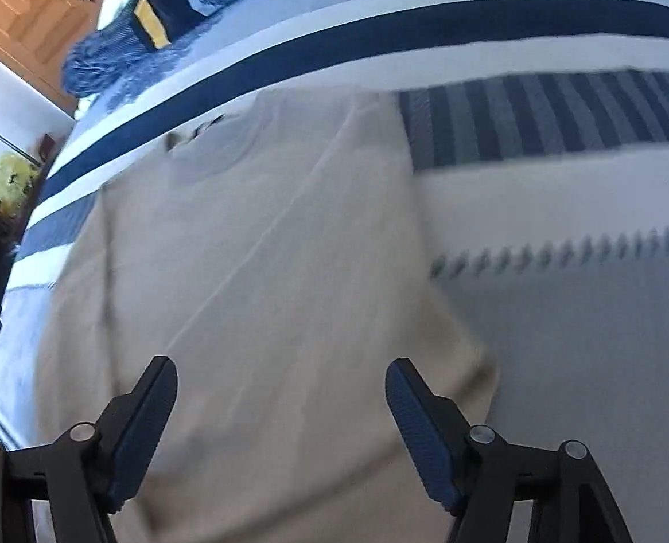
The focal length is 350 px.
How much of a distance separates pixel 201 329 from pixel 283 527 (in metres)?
0.147

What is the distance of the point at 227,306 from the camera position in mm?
235

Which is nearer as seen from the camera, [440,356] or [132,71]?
[440,356]

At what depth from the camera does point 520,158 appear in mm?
210

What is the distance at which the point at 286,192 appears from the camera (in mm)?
251

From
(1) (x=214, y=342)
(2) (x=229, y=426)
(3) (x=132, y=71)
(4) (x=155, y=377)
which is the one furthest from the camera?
(3) (x=132, y=71)

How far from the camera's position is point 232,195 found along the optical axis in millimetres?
278

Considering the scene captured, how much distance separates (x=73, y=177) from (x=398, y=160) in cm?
66.6

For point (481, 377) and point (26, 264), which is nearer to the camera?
point (481, 377)

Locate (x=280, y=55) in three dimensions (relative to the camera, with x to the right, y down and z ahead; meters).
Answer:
(-0.058, -0.271, 0.380)

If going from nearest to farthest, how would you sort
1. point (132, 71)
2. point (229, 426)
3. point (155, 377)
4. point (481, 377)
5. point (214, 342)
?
1. point (155, 377)
2. point (481, 377)
3. point (229, 426)
4. point (214, 342)
5. point (132, 71)

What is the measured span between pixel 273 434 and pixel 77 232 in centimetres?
45.7

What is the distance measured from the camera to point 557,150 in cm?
20.0

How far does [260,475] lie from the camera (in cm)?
17.7

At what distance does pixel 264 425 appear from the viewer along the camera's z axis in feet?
0.622

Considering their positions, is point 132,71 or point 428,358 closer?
point 428,358

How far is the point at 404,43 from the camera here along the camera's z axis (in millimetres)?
303

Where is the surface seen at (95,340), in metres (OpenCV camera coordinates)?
(-0.231, 0.069, 0.283)

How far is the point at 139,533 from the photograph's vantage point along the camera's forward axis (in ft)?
0.597

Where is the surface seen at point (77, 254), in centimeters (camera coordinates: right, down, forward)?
(-32.9, -2.2, 36.6)

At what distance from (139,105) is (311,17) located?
36.0 centimetres

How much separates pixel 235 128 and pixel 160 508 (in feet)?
1.111

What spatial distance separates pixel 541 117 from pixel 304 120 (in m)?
0.194
